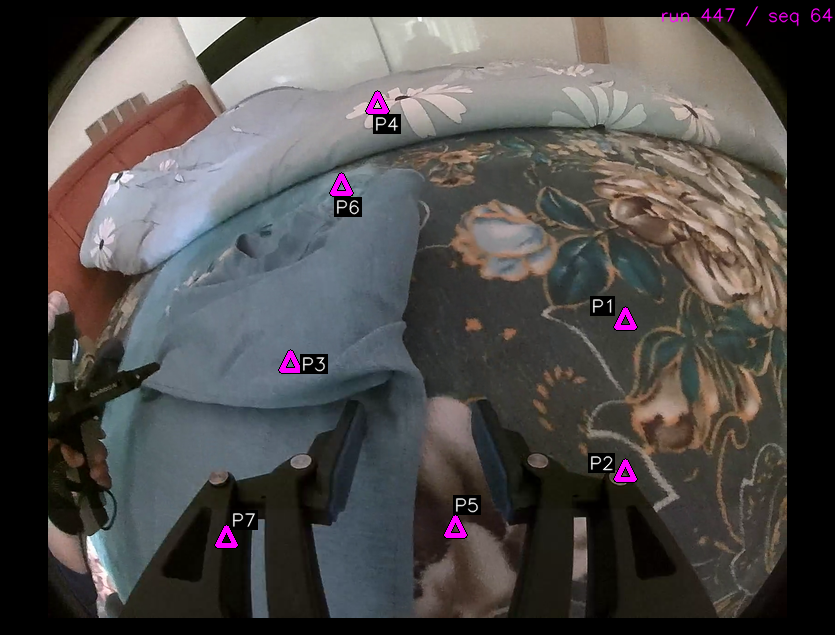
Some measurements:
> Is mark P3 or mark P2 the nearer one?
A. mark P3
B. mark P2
B.
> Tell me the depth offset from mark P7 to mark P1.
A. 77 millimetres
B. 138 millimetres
A.
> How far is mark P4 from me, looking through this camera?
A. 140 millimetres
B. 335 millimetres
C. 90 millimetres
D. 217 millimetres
B.
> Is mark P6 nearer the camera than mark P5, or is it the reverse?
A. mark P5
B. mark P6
A.
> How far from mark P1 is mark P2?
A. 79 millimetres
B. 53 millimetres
A.
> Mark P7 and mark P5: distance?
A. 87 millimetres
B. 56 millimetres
A.
